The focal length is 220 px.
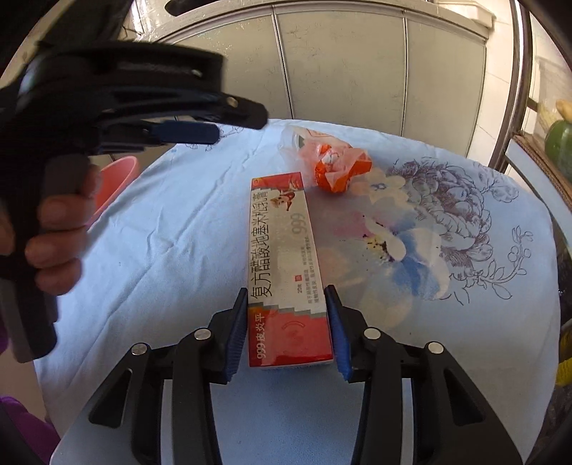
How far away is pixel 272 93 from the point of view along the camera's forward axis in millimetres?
588

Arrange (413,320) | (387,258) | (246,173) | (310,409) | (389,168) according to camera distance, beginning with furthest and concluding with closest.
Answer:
1. (246,173)
2. (389,168)
3. (387,258)
4. (413,320)
5. (310,409)

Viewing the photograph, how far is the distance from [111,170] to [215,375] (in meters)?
0.482

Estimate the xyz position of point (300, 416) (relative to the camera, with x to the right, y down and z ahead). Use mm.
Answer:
(7, 94, 86)

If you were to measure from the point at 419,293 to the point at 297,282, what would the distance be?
0.264 ft

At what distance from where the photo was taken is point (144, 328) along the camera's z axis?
12.8 cm

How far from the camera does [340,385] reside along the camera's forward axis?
0.311 feet

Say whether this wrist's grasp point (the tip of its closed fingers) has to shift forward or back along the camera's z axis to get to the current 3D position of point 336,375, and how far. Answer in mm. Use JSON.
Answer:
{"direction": "back", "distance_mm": 30}

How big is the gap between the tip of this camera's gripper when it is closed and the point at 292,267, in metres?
0.023

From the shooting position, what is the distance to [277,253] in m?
0.125

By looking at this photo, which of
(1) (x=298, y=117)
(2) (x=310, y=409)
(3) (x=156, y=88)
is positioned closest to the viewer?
(3) (x=156, y=88)

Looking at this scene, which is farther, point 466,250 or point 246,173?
point 246,173

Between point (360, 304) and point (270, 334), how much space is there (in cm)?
5.9

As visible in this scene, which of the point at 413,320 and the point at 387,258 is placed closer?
the point at 413,320

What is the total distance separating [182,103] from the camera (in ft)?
0.249

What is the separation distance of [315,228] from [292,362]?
0.100 m

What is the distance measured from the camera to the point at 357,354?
6.7 centimetres

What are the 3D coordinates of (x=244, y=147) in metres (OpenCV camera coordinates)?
(-0.052, -0.108, 0.253)

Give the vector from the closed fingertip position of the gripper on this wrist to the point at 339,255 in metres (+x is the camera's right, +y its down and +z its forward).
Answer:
(0.035, -0.023, 0.017)

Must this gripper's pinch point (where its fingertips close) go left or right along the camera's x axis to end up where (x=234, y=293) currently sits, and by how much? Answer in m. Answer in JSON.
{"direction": "left", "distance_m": 0.036}

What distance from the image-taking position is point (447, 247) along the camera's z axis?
0.437 ft

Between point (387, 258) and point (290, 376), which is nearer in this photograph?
point (290, 376)

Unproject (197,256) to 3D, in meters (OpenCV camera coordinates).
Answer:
(-0.070, 0.016, 0.163)

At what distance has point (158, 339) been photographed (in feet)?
0.402

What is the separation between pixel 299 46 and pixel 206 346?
710mm

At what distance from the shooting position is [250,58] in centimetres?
48.8

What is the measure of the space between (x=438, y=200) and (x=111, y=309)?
0.304 meters
